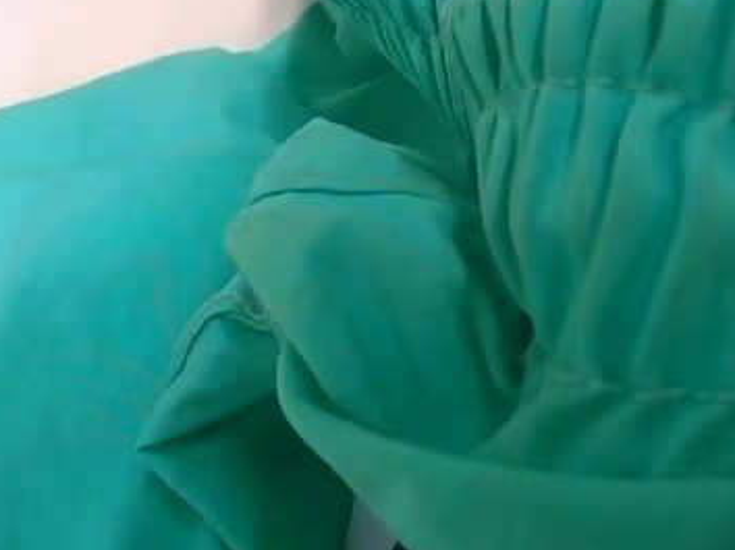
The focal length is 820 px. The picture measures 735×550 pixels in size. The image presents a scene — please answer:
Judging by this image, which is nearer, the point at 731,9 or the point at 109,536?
the point at 731,9

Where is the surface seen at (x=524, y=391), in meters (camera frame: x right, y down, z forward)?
(0.012, 0.009, 0.060)

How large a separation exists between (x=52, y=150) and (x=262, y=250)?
3.37 inches

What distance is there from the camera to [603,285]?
0.056 m

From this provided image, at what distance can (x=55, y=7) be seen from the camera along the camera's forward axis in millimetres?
190

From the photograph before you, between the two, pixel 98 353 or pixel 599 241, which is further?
pixel 98 353

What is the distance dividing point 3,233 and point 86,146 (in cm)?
2.1

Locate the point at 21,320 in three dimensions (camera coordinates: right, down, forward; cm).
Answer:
(-4.7, 0.7, 11.9)

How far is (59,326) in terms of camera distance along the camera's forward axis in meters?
0.118

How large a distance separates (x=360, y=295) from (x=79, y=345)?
0.063 meters

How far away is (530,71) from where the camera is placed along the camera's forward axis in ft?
0.198

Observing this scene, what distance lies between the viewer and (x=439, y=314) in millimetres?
65

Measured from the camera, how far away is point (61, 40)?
0.186 m

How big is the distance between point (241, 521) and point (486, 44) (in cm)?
6.0

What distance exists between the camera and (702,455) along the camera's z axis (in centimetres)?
5.5

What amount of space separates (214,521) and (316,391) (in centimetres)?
3.6

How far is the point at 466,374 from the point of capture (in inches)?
2.52

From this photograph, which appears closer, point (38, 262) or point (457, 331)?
point (457, 331)

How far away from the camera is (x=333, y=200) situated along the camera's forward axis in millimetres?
72

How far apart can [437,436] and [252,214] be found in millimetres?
28

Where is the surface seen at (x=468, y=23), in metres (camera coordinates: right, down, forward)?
(0.008, -0.019, 0.064)
